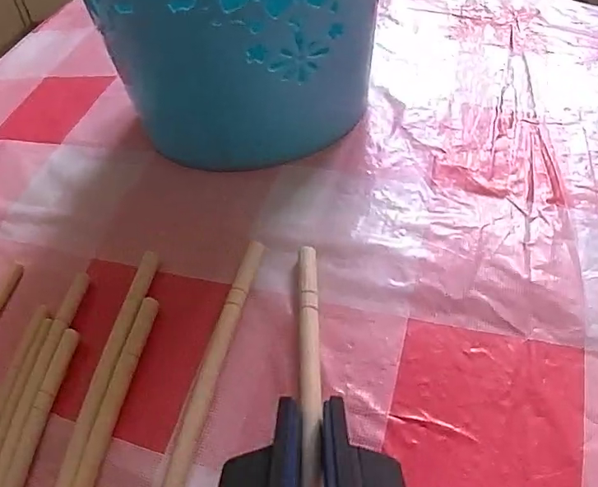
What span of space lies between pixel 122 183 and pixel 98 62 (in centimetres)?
11.6

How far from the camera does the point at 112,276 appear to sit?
164 millimetres

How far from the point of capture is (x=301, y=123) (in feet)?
0.588

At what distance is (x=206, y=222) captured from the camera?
0.176 meters

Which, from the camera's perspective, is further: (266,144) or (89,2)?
(266,144)

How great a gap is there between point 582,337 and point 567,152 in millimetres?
85

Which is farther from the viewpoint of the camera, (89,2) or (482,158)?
(482,158)

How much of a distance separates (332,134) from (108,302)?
0.103m

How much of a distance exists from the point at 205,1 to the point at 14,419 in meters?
0.135

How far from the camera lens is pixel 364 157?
18.9cm

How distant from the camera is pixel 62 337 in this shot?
5.70 inches

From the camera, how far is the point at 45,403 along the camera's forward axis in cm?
13.2

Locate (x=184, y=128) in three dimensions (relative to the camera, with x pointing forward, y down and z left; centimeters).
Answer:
(17.9, -4.2, 4.2)

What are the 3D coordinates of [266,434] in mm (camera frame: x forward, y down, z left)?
(125, 49, 9)

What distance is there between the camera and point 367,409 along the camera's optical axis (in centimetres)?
12.7

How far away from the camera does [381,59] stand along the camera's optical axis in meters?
0.233

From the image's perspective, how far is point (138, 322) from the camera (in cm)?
14.7

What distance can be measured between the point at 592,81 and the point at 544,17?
0.069 m

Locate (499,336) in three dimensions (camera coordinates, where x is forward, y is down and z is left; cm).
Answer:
(13.6, 2.6, -5.8)

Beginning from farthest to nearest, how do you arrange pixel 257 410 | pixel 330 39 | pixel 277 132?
pixel 277 132 → pixel 330 39 → pixel 257 410

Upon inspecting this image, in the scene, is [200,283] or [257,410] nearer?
[257,410]

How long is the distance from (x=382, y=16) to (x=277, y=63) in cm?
13.8

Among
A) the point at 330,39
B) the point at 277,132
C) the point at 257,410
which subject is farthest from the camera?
the point at 277,132
